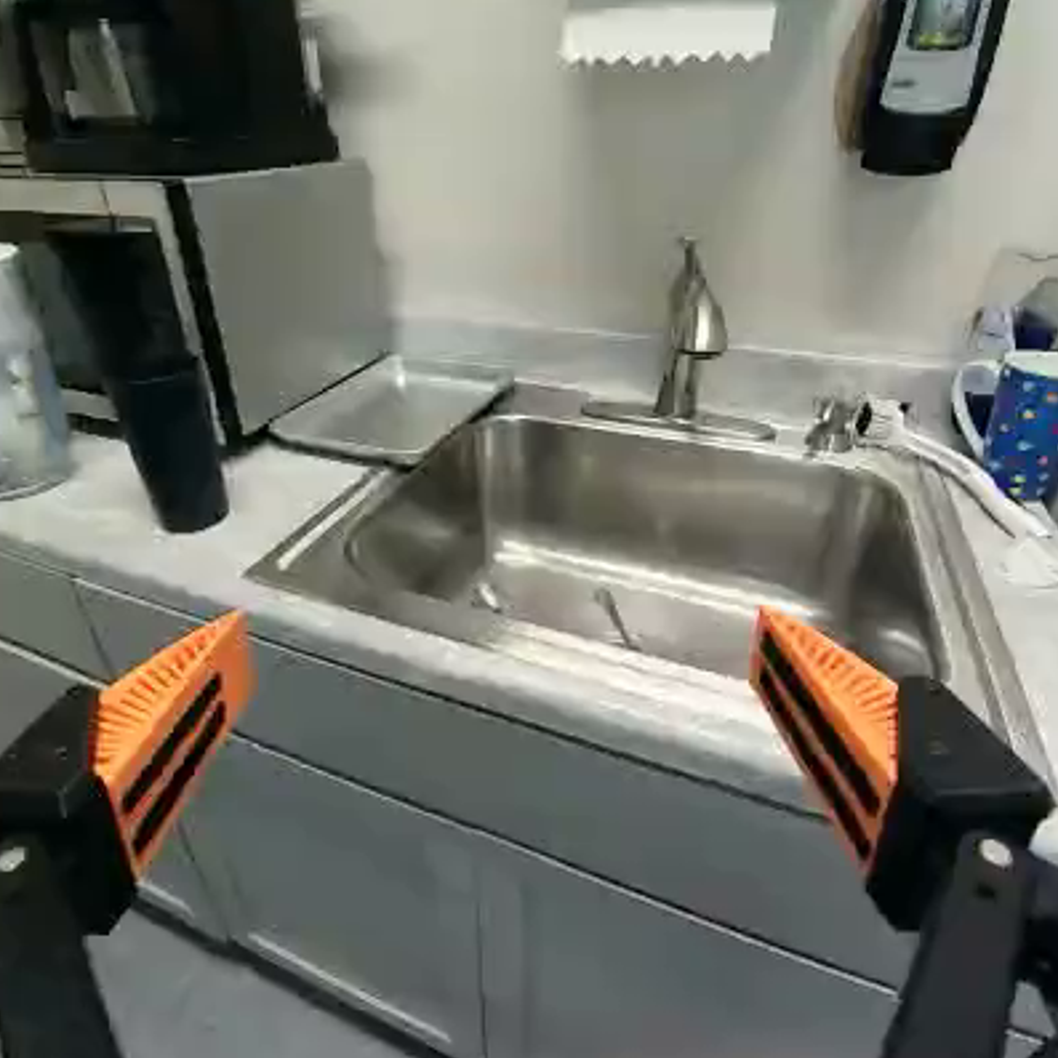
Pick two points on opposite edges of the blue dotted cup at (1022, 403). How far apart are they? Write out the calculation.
True span ≈ 12.5 cm
Opposite edges: (989, 467), (1048, 354)
Span in the image = √((1048 − 989)² + (467 − 354)²) = 127 px
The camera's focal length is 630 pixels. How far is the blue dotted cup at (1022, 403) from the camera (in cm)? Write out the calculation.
Depth = focal length × true span ÷ span in the image = 630 × 12.5 ÷ 127 = 62.0 cm
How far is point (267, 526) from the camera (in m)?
0.657
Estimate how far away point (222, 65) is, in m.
0.702
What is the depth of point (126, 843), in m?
0.121
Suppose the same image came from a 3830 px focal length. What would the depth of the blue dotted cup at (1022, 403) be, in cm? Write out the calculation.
Depth = focal length × true span ÷ span in the image = 3830 × 12.5 ÷ 127 = 377.0 cm
